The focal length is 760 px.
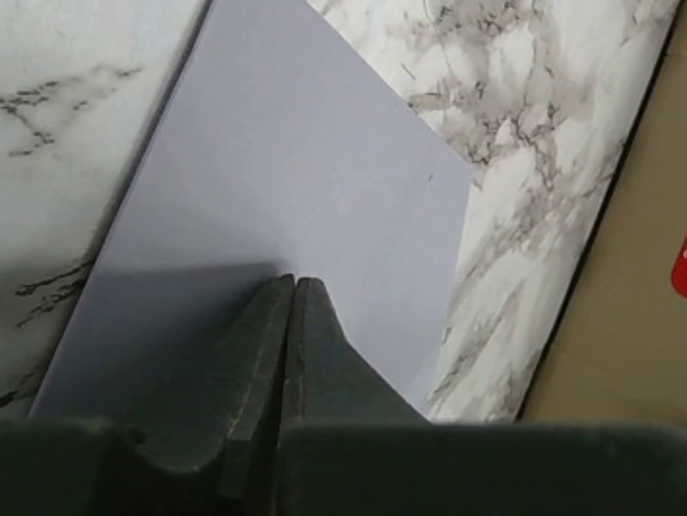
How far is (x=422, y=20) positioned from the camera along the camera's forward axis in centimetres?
16.1

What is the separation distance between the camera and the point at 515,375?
461mm

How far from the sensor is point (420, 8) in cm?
15.8

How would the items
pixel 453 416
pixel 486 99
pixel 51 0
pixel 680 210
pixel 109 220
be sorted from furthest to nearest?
pixel 680 210, pixel 453 416, pixel 486 99, pixel 109 220, pixel 51 0

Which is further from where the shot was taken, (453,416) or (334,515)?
(453,416)

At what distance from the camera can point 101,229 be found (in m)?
0.10

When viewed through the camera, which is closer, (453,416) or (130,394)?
(130,394)

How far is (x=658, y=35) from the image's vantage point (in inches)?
17.46

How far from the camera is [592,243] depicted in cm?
50.1

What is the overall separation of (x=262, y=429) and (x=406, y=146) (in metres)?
0.11

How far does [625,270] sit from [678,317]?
0.04 meters

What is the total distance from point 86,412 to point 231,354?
1.12 inches

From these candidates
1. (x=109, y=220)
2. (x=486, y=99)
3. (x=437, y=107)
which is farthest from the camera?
(x=486, y=99)

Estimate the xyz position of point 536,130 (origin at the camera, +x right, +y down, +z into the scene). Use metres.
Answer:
(0.072, -0.047, 0.281)

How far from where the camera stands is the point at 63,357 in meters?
0.11

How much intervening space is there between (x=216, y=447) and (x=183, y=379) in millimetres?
25

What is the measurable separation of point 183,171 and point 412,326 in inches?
5.43

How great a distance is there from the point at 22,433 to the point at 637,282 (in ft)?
1.60

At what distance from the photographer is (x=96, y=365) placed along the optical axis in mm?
112

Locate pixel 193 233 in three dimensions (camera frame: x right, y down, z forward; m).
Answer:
(-0.024, -0.004, 0.120)

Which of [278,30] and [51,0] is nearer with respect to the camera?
[51,0]

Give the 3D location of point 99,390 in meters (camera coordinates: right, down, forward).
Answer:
(-0.037, 0.020, 0.115)

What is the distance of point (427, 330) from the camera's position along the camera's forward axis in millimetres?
253
